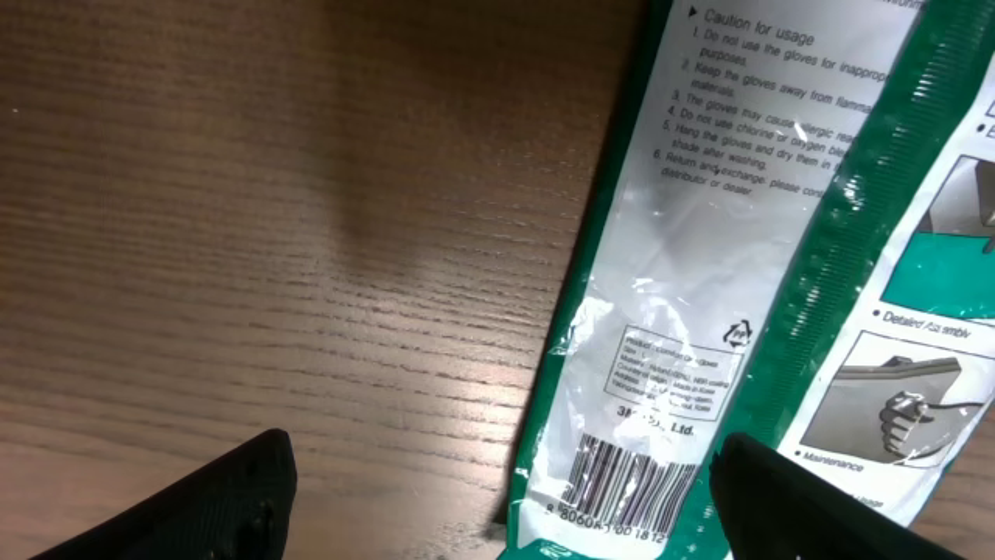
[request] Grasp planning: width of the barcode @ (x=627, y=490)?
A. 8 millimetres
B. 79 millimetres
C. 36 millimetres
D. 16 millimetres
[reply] C. 36 millimetres
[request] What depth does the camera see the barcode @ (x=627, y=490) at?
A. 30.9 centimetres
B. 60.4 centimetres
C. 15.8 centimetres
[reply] C. 15.8 centimetres
